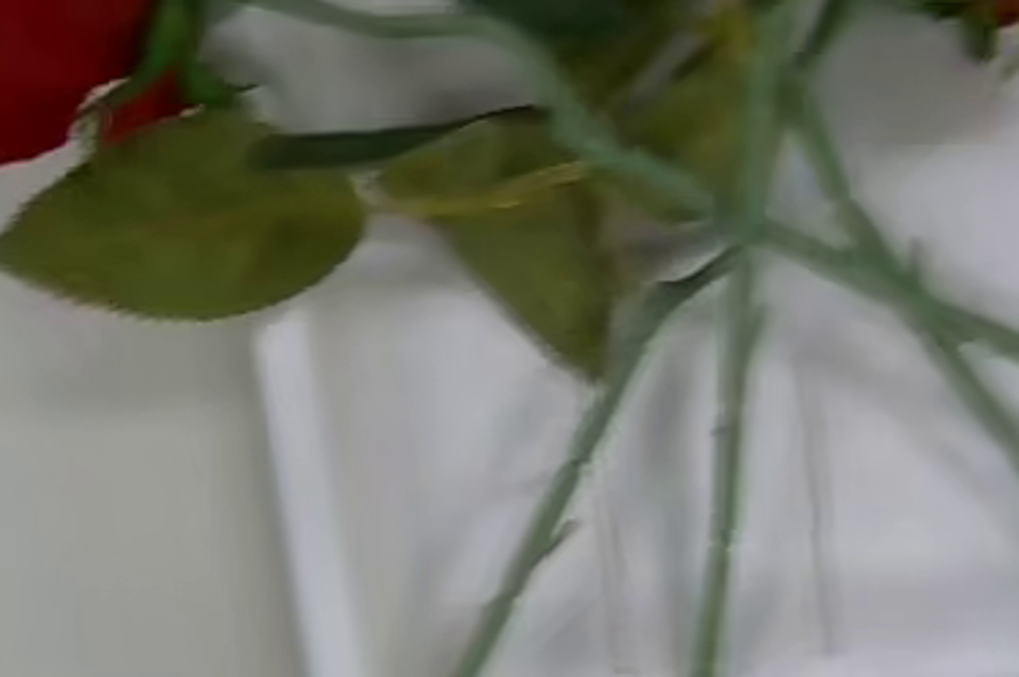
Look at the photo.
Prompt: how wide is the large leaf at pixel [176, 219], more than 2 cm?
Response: Yes.

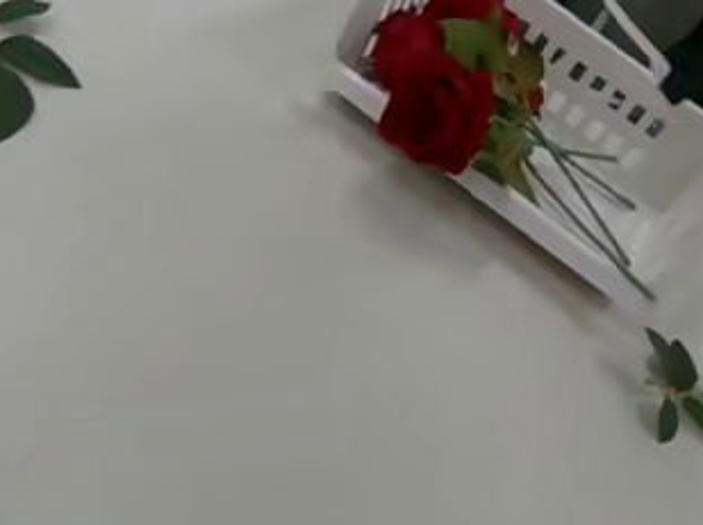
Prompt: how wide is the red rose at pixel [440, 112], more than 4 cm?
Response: Yes.

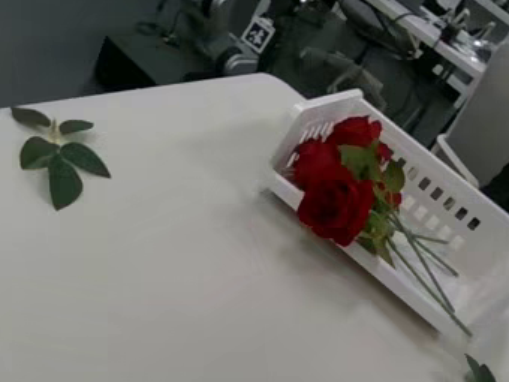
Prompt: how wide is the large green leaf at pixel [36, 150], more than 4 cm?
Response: No.

